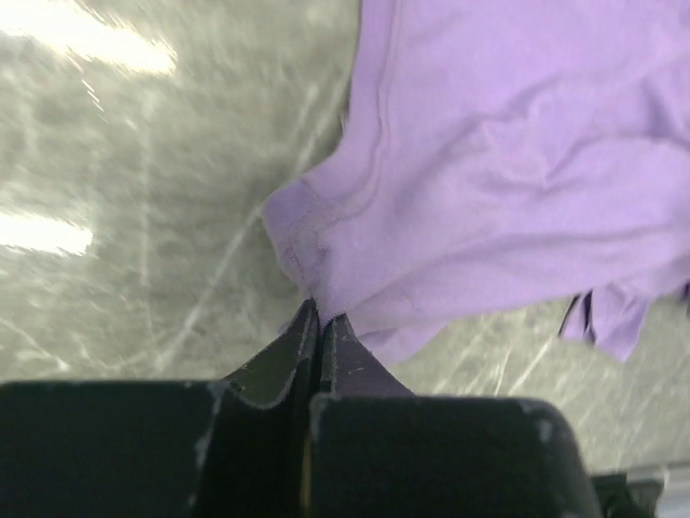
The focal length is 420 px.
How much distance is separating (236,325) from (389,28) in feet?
0.627

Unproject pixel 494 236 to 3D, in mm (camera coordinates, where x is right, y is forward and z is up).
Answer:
(107, 300, 18)

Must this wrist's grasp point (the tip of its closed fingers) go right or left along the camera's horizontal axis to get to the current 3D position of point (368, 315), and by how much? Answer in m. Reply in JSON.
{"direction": "right", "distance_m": 0.022}

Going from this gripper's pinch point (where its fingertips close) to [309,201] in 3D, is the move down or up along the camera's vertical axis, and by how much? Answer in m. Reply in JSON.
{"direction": "up", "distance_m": 0.052}

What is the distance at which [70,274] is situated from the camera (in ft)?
0.683

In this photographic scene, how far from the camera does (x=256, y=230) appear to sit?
23.9cm

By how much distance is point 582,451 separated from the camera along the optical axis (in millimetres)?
459

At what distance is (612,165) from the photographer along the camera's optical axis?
32.3 centimetres

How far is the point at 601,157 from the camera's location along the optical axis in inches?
12.49

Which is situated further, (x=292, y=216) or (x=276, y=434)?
(x=292, y=216)

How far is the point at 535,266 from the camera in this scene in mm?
318

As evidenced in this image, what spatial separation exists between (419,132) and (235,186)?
0.386 ft

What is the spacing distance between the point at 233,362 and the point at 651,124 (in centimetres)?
36.5

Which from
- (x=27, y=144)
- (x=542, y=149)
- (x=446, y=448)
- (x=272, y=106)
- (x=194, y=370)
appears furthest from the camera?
(x=542, y=149)

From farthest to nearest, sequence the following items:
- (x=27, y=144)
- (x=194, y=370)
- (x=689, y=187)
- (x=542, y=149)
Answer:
(x=689, y=187)
(x=542, y=149)
(x=194, y=370)
(x=27, y=144)

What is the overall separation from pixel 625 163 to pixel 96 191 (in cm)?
36.5

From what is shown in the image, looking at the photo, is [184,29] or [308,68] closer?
[184,29]

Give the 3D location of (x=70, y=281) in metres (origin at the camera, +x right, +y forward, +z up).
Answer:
(-0.136, 0.209, -0.010)

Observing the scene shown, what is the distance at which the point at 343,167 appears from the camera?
0.808 ft

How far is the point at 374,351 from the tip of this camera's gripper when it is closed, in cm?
15.3

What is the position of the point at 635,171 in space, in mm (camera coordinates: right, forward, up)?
(232, 331, 72)

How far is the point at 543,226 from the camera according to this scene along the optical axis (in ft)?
1.027

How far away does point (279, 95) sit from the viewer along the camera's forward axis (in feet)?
0.730

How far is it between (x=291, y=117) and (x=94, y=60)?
0.094m

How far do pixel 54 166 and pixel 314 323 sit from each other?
0.157 meters

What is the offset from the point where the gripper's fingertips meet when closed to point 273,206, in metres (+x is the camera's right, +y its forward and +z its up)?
(-0.033, 0.087, 0.048)

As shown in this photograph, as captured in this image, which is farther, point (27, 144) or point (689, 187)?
point (689, 187)
